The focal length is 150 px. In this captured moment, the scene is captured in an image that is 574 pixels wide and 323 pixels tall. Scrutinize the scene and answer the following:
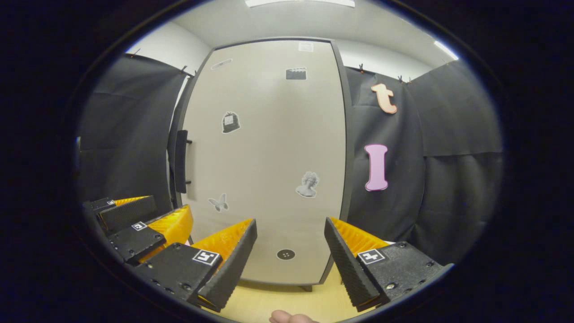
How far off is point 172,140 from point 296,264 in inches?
39.55

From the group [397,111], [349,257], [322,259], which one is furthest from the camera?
[397,111]

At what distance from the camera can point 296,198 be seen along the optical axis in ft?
0.782

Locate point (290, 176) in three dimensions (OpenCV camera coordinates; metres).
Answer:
(0.005, 0.022, 0.239)

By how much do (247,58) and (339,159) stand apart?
1.121 feet

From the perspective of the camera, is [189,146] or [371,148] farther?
[371,148]

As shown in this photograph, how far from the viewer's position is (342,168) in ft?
0.753

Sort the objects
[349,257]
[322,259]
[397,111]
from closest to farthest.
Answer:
[349,257], [322,259], [397,111]

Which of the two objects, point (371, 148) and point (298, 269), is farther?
point (371, 148)

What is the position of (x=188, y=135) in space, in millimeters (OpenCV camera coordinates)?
(-220, -75, 257)

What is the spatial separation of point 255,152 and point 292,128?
0.255ft

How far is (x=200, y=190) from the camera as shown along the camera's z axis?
0.254 meters

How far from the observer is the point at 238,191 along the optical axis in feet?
0.812

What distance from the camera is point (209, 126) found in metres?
0.254

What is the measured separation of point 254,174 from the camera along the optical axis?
24.5 cm

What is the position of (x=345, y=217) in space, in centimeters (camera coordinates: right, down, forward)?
(10.2, 10.5, 22.7)

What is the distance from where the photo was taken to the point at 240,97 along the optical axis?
0.817 ft

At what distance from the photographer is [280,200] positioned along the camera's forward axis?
24.1 centimetres

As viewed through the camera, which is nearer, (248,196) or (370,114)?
(248,196)

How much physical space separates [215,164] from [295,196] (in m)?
0.162

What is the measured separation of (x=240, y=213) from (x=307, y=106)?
25.3cm

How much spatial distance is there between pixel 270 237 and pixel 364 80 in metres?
1.078

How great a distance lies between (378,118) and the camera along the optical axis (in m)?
0.700
